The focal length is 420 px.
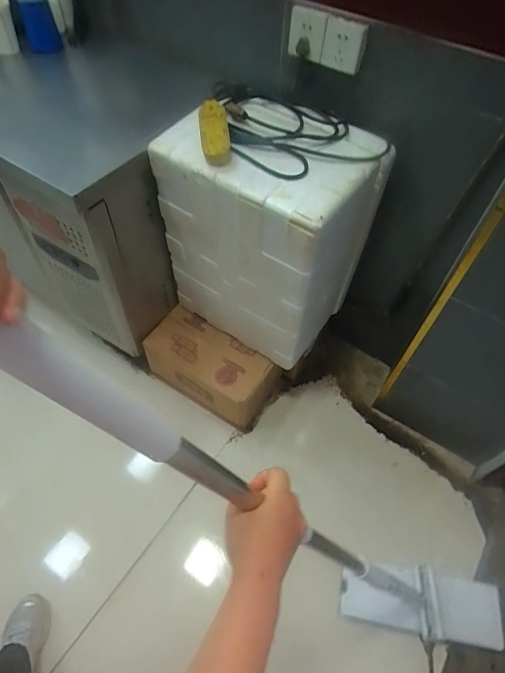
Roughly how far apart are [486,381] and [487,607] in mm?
590

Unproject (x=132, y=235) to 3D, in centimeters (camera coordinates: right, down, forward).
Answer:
(-30.7, -25.8, 108.5)

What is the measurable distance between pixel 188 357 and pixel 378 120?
0.853 meters

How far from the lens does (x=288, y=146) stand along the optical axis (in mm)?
951

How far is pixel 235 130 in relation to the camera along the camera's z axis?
0.969m

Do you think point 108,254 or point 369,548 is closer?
point 108,254

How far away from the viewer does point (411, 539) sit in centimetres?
132.3

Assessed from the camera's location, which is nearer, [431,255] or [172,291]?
[431,255]

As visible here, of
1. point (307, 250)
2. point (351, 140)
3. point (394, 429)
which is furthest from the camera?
point (394, 429)

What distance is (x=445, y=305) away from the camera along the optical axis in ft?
3.373

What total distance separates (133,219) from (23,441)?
4.148ft

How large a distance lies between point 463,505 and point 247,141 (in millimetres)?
1256

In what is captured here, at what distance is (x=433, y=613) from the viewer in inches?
43.84

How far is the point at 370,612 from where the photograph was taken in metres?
1.147

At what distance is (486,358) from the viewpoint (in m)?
1.087

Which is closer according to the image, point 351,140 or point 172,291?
point 351,140

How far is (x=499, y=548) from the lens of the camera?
141.4 centimetres

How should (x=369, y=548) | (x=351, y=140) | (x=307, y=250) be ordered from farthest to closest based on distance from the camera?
(x=369, y=548) → (x=351, y=140) → (x=307, y=250)

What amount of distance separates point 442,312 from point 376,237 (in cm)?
41.8

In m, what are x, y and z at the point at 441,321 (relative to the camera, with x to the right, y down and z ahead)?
(0.475, -0.038, 1.063)

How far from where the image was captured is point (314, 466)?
1445 millimetres

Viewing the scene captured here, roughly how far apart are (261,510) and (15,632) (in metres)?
1.038

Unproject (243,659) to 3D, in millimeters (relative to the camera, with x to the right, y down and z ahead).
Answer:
(-7, 242, 316)
